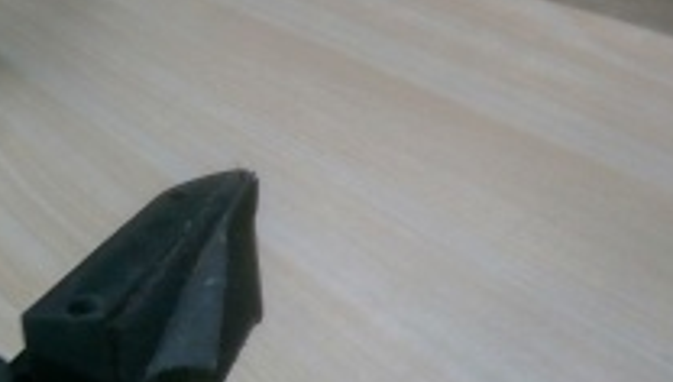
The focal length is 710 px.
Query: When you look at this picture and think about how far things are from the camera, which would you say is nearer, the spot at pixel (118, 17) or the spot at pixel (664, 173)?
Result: the spot at pixel (664, 173)
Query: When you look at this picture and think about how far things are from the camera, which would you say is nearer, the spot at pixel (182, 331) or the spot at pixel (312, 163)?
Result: the spot at pixel (182, 331)
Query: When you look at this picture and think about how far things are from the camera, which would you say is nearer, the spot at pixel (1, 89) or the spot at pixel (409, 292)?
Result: the spot at pixel (409, 292)
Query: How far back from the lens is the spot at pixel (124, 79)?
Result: 31.2 cm
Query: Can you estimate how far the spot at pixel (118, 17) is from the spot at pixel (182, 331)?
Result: 30.0 cm
